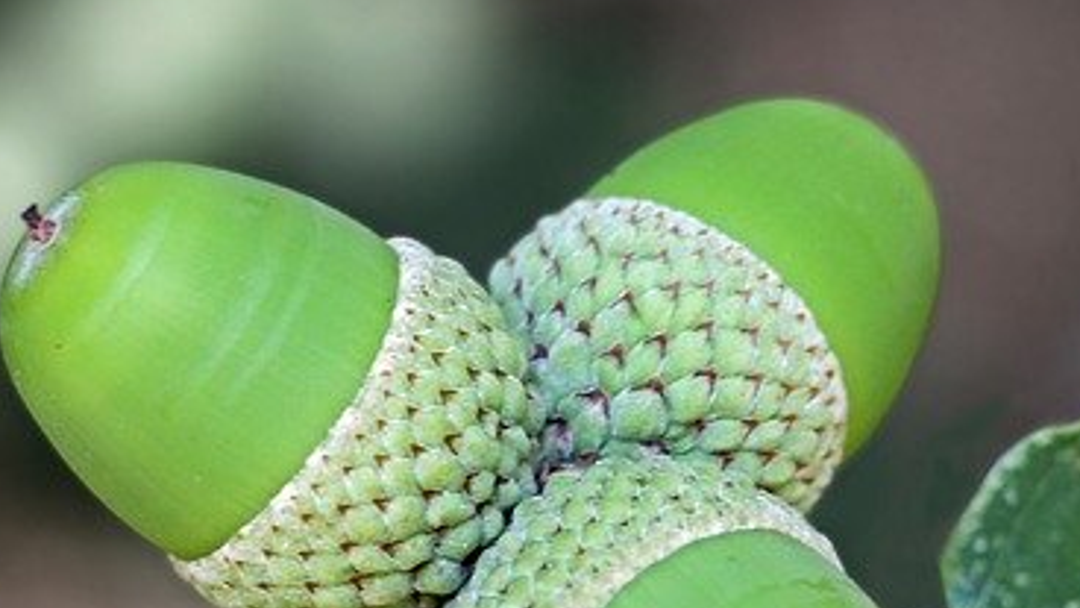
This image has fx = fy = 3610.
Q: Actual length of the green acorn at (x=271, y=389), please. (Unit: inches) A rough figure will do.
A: 1
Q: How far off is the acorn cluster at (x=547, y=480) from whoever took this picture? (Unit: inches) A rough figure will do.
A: 7
